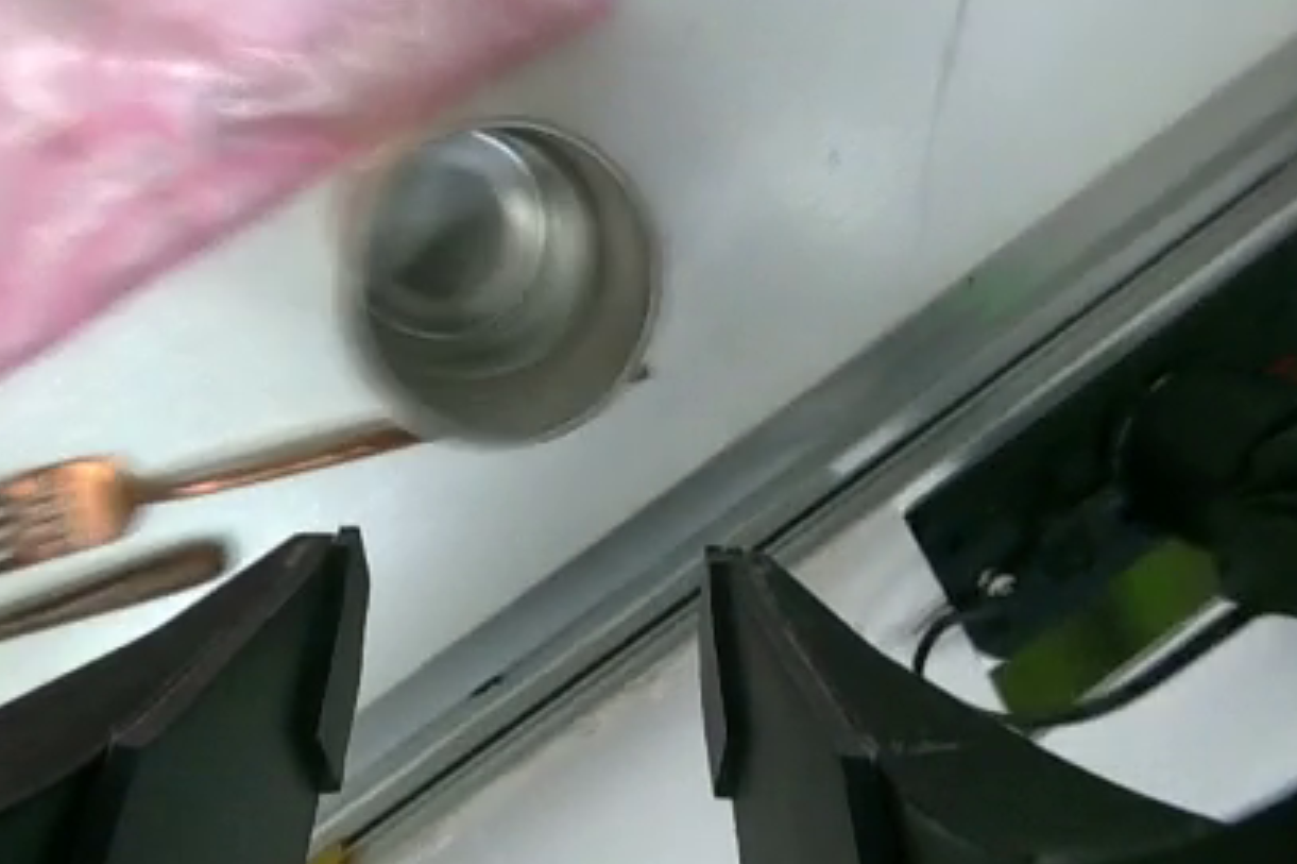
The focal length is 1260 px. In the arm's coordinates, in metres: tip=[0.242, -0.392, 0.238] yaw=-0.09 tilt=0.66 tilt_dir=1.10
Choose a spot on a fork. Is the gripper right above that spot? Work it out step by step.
Fork: pixel (39, 514)
Going straight down, the gripper lands at: (335, 275)
Offset right in the picture ≈ -0.088 m
Offset up in the picture ≈ -0.065 m
Picture right, in the arm's axes = (cos(yaw), sin(yaw)) = (cos(-0.09), sin(-0.09)) = (0.996, -0.090)
Picture up, in the arm's axes = (-sin(yaw), cos(yaw)) = (0.090, 0.996)
Move = offset right × picture right + offset up × picture up = -0.088 × (0.996, -0.090) + (-0.065) × (0.090, 0.996) = (-0.093, -0.057) m
Goal = tip + move = (0.242, -0.392) + (-0.093, -0.057) = (0.149, -0.449) m
Distance to move = √((-0.093)² + (-0.057)²) = 0.109 m
Lined up (within 0.02 m)? 0.109 ≥ 0.02, so no
